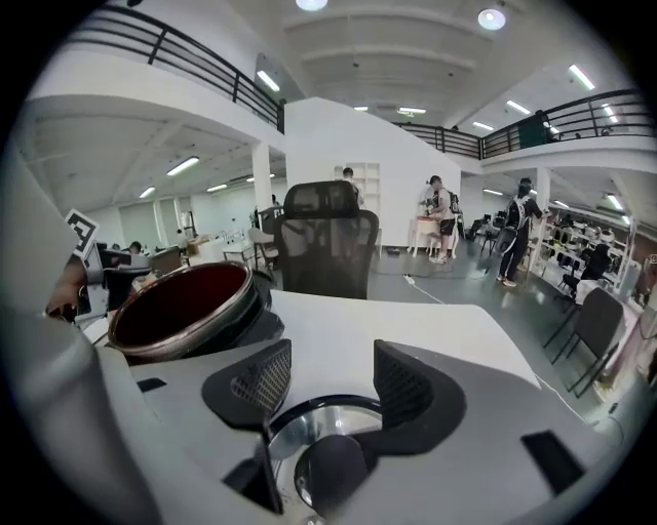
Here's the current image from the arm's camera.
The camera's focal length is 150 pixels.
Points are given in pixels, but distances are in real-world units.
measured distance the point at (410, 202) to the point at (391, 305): 334 centimetres
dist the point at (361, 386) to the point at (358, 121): 410 centimetres
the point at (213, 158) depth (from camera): 293 centimetres
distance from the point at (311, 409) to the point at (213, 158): 507 centimetres
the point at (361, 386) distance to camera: 25 centimetres
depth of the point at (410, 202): 304 centimetres
